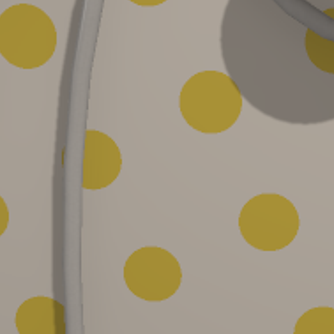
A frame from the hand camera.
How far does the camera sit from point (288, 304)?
13.9 cm

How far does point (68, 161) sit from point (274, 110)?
4.7 cm

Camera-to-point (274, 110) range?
13.1 cm

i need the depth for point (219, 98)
13.2 cm

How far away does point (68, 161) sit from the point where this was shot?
13.6 cm

